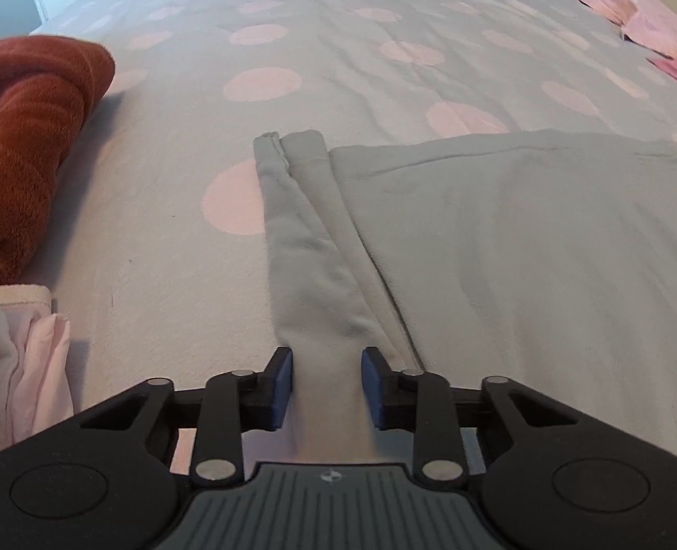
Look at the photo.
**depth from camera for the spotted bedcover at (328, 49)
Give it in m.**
0.366 metres from the camera.

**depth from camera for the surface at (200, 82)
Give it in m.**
0.326 metres from the camera.

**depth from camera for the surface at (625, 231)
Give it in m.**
0.224 metres from the camera.

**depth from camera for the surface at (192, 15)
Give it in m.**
0.475 metres from the camera.

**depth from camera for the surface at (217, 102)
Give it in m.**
0.300 metres from the camera.

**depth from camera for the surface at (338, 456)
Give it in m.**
0.144 metres from the camera.

